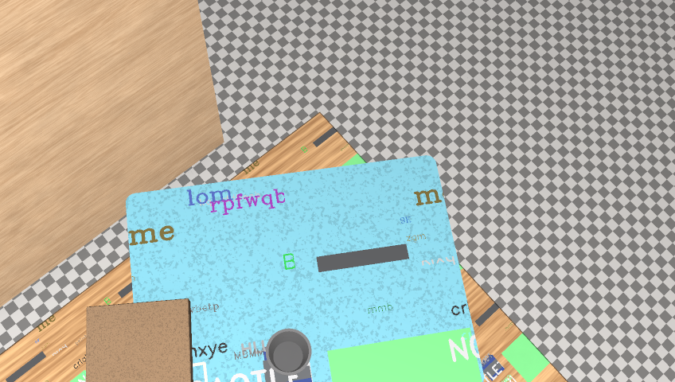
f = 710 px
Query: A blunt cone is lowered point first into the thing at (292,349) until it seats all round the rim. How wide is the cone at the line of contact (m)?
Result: 0.044
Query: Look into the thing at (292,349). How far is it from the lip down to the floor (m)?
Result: 0.053
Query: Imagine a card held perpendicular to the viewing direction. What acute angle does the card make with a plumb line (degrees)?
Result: 71
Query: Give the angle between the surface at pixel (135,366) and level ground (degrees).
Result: 0
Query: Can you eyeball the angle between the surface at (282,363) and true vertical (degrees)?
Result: 90
